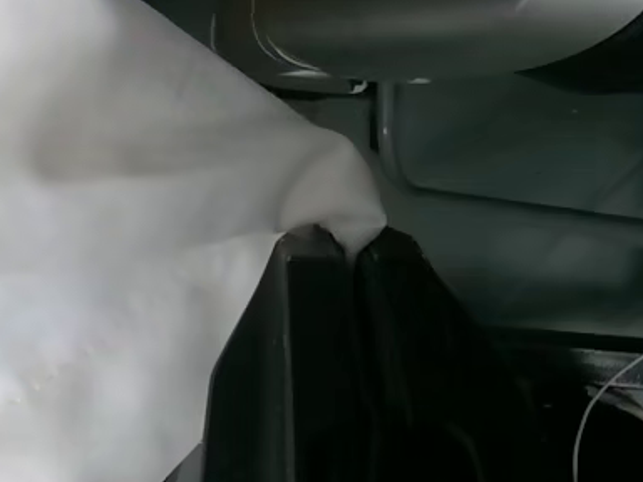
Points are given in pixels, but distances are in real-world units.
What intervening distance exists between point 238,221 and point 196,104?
0.019 m

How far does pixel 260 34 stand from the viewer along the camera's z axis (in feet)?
1.080

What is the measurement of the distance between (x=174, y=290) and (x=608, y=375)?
812 mm

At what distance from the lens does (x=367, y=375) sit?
70mm

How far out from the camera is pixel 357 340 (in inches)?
2.86

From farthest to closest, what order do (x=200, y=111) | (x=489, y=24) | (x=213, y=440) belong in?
1. (x=489, y=24)
2. (x=200, y=111)
3. (x=213, y=440)

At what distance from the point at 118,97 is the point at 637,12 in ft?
0.525

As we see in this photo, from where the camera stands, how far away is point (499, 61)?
0.709ft

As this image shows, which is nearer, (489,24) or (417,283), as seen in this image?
(417,283)

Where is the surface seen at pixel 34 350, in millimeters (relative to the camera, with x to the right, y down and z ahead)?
(-46, 18, 103)

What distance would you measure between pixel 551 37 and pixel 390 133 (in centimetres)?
58.3

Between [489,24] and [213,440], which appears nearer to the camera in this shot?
[213,440]

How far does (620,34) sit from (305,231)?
0.505 ft

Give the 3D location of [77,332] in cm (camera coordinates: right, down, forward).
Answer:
(-3.9, 1.5, 10.4)

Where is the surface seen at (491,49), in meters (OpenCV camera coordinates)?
(0.054, -0.061, 0.210)

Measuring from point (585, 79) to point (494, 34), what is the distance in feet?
0.136

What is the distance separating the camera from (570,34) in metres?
0.197

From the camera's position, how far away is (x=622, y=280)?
2.787 feet

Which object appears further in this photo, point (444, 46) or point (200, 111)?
point (444, 46)

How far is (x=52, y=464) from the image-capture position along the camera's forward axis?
10.9 centimetres

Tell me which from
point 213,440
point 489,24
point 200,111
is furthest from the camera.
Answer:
point 489,24

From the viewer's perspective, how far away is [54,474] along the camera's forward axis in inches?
4.30

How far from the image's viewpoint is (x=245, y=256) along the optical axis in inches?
4.05
